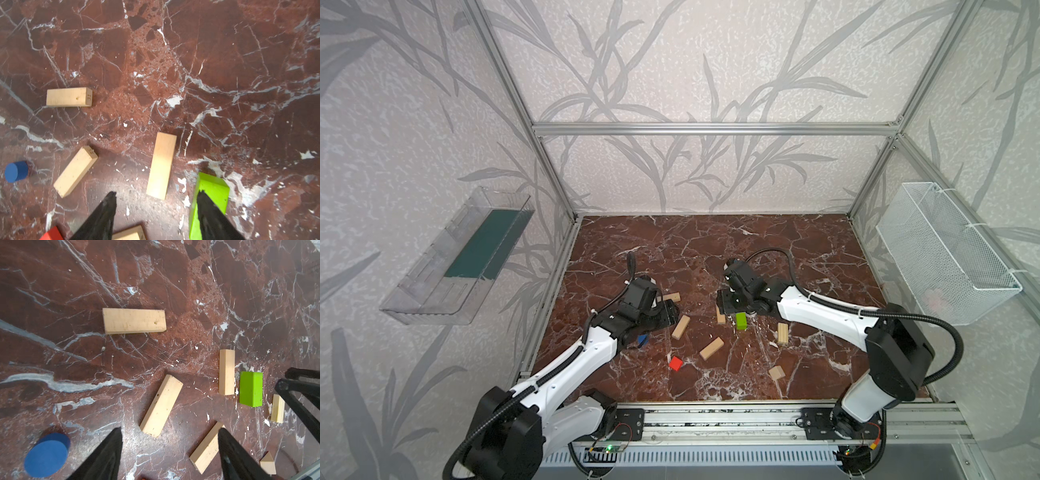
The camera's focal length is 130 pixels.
> Let me know whether point <212, 395> is farther from the camera than 20 inches. (Y/N)
N
> At what distance from the camera does the blue disc at pixel <45, 455> appear?
It's roughly 5.2 inches from the lens.
> What's the range from the camera to the slanted pale bar at pixel <161, 405>?
Depth: 7.0 inches.
> Less than 20 inches from the camera: is that where point <188, 341> is? (Y/N)
Y
> Point <243, 443> nearer to the lens than point <44, 410>? (Y/N)
N
